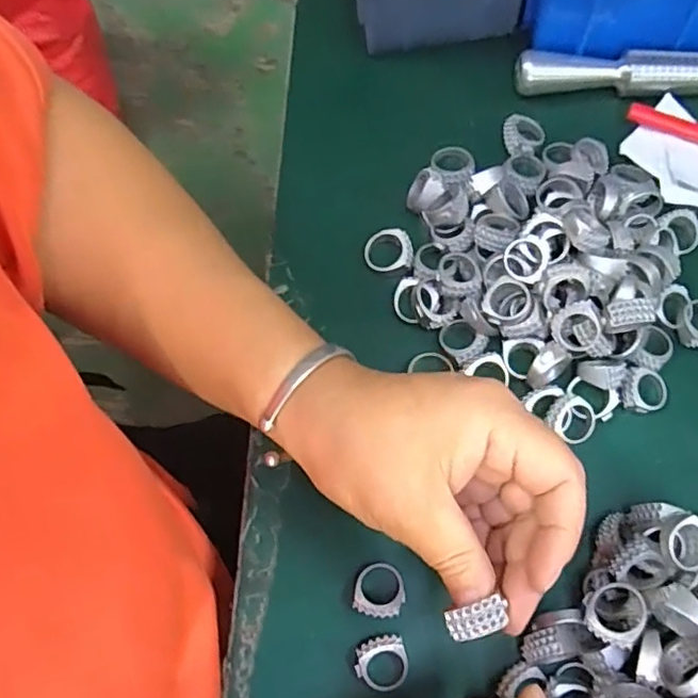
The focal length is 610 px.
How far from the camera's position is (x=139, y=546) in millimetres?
210

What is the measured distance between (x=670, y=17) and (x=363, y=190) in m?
0.18

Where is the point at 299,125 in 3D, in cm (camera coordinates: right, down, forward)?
(-2.6, -12.8, 37.3)

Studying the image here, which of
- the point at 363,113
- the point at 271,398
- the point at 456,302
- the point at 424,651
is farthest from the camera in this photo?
the point at 363,113

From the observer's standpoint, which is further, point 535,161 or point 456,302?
point 535,161

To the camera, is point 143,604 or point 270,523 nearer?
point 143,604

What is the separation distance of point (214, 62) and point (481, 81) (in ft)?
3.93

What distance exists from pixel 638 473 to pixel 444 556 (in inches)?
5.19

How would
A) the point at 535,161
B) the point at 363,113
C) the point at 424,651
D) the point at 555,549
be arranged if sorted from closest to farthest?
the point at 555,549
the point at 424,651
the point at 535,161
the point at 363,113

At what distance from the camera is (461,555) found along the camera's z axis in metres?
0.21

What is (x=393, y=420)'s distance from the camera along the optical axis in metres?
0.21

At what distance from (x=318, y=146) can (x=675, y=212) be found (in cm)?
20.2

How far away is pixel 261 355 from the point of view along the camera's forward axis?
9.21 inches

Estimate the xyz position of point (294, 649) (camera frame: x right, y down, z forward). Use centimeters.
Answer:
(-2.4, 13.6, 26.7)

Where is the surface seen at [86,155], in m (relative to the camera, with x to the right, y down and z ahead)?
(-0.099, -0.073, 0.257)

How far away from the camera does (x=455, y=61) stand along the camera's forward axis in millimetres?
372

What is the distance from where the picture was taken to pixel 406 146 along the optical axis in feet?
1.18

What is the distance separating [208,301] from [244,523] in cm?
11.2

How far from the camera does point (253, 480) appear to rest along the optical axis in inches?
11.66

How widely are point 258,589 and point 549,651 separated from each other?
0.13 metres

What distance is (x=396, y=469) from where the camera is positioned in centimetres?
20.3

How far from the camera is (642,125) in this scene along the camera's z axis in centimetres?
33.6
